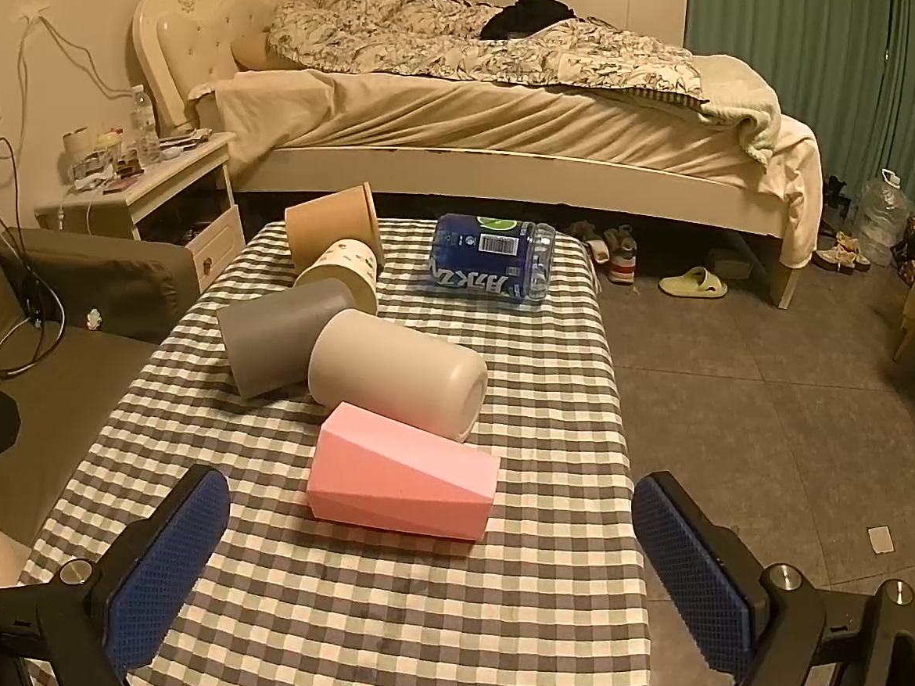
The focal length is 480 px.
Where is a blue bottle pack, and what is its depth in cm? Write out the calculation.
Location: (493, 267)
Endpoints: (431, 247), (550, 267)
Apparent size = √((550 − 431)² + (267 − 247)²) = 121 px
True size ≈ 11.0 cm
Depth = focal length × true size ÷ apparent size = 480 × 11.0 ÷ 121 = 43.6 cm
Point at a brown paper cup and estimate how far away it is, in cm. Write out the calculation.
Location: (328, 224)
Endpoints: (288, 241), (377, 223)
Apparent size = √((377 − 288)² + (241 − 223)²) = 91 px
True size ≈ 8.8 cm
Depth = focal length × true size ÷ apparent size = 480 × 8.8 ÷ 91 = 46.4 cm
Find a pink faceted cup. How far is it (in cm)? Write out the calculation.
Location: (403, 477)
Endpoints: (313, 456), (493, 497)
Apparent size = √((493 − 313)² + (497 − 456)²) = 185 px
True size ≈ 9.6 cm
Depth = focal length × true size ÷ apparent size = 480 × 9.6 ÷ 185 = 24.9 cm
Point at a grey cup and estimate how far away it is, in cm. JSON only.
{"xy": [278, 338], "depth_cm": 32.8}
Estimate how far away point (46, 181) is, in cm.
94.1
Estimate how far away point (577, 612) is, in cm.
22.2
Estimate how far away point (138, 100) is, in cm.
91.0
